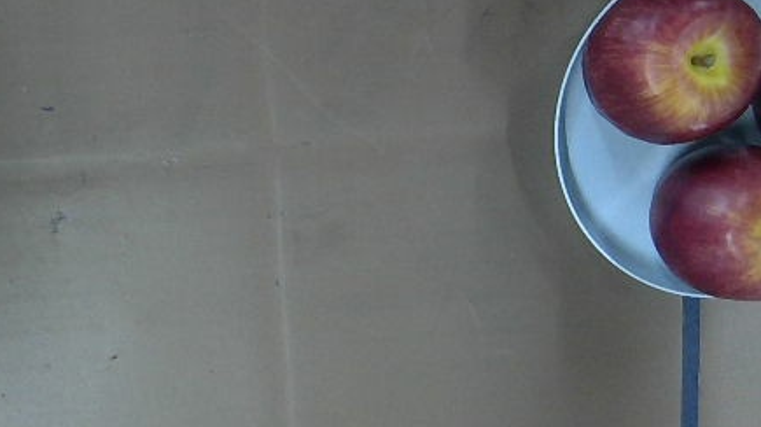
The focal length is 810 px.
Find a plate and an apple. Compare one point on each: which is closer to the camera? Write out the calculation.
Plate: at (611, 170), depth ≈ 44.2 cm
Apple: at (676, 53), depth ≈ 37.0 cm
Comparison: 37.0 < 44.2
Closer: apple
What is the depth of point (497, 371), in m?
0.462
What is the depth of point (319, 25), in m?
0.432
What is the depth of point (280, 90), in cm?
43.7
